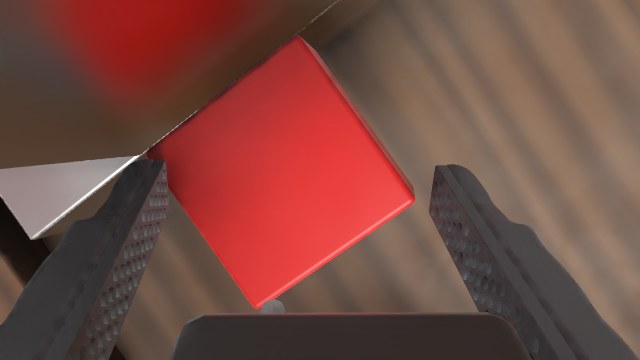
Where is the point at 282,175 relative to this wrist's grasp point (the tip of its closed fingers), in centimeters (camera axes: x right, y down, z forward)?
(-0.6, -0.3, -0.8)

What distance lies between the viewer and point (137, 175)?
0.149m

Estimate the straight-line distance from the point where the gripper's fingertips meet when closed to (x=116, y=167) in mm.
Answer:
87

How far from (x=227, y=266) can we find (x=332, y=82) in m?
0.064

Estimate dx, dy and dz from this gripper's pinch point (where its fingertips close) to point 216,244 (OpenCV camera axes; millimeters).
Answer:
(-26, 18, -3)

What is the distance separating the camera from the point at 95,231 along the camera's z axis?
121 millimetres

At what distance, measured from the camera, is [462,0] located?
23.6 cm

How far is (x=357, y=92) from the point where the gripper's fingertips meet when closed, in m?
0.091

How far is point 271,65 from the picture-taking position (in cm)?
15.8

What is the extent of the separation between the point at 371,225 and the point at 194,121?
6.1cm

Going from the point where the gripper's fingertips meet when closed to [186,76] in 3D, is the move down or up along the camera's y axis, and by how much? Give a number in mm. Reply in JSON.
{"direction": "up", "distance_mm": 33}

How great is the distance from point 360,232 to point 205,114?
58 mm

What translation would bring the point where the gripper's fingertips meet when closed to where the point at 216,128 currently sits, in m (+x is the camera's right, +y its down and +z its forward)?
(-0.025, -0.018, -0.006)

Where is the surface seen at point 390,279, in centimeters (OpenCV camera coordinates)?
(3.3, 4.6, 25.2)

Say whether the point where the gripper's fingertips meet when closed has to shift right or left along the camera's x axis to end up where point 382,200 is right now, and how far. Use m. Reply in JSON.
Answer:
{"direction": "right", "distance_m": 0.024}

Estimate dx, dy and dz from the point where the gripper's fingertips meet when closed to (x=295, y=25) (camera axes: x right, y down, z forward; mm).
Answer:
(-3, -55, 20)

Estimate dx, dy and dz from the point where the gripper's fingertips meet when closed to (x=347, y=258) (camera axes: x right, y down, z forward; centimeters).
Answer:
(1.8, 3.4, 8.6)

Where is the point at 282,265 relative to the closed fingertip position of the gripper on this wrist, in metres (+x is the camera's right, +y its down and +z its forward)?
(-0.006, 0.024, -0.005)

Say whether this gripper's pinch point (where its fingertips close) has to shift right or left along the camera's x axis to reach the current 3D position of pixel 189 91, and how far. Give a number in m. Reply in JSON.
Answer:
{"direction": "left", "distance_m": 0.037}

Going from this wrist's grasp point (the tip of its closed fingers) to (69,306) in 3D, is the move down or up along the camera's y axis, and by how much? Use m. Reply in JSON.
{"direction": "down", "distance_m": 0.021}
